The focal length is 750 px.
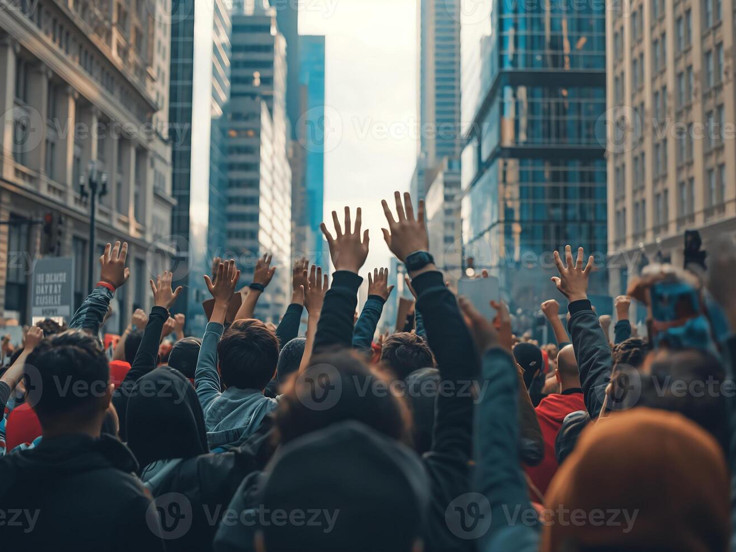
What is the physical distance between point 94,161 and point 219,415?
81.6 ft

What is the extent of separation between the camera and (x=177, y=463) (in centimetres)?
327

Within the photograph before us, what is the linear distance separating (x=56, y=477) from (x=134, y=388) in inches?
33.7

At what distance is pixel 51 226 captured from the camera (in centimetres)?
1950

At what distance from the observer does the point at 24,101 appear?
3925cm

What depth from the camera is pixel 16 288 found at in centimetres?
3742

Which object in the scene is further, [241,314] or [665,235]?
[665,235]

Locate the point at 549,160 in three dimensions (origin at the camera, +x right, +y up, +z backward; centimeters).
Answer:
(1913, 1221, -7977)

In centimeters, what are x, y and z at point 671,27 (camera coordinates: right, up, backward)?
(1932, 1583, -4824)

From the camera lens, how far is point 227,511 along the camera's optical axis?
2710mm

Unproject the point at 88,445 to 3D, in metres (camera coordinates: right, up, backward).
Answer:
(-0.98, -0.59, -2.62)

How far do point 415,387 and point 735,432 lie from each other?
1.53 m

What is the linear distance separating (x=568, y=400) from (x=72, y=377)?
132 inches

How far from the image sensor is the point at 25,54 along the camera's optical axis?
3817 cm

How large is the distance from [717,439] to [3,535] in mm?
2277

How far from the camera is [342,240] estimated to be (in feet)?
10.6

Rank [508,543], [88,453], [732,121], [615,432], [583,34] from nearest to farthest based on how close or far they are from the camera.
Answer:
[615,432] < [508,543] < [88,453] < [732,121] < [583,34]

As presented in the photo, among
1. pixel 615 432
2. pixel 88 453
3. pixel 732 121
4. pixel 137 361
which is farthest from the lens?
pixel 732 121

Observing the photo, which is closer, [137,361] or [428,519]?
[428,519]

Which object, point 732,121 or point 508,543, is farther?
point 732,121

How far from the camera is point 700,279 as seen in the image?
2384mm

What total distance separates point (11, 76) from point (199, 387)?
36625mm

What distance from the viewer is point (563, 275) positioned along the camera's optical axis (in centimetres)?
443
